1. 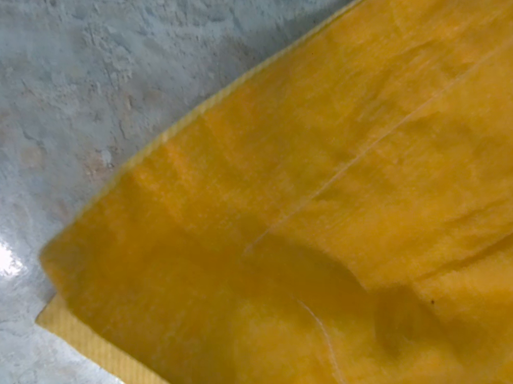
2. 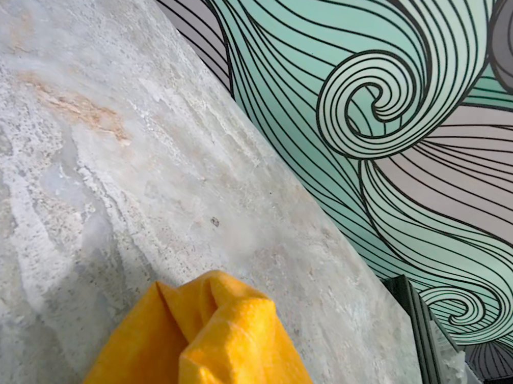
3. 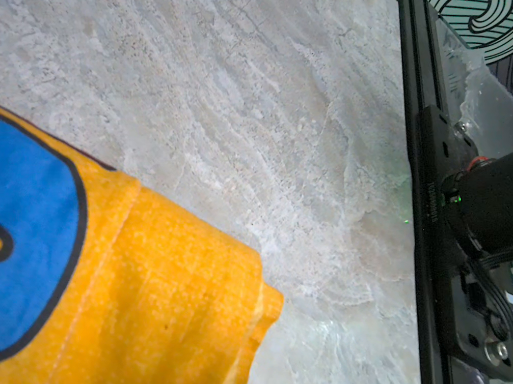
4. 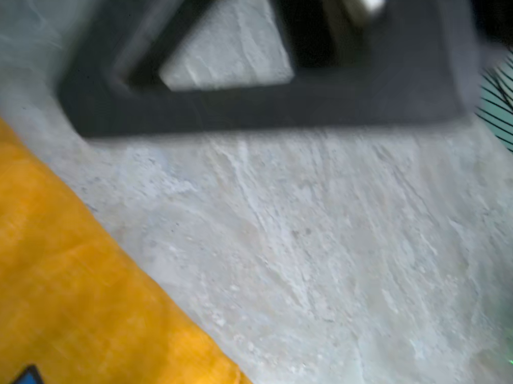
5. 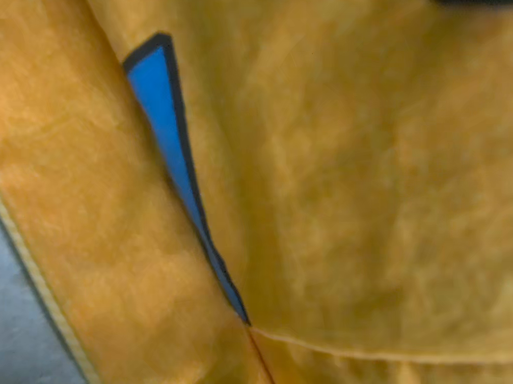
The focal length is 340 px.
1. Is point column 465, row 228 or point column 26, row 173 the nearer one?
point column 465, row 228
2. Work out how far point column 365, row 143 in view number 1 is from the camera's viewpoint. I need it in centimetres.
14.9
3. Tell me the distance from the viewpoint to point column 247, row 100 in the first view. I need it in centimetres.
13.2
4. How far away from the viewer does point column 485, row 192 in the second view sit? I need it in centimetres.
41.7
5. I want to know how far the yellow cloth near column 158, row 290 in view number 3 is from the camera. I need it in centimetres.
9.2
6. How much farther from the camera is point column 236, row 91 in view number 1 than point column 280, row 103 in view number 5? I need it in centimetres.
6.4
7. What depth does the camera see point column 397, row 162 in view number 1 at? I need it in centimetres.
15.5
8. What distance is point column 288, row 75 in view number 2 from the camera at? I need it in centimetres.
37.6
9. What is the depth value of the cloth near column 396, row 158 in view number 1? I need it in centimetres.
15.5
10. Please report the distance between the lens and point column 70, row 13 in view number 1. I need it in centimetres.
11.0
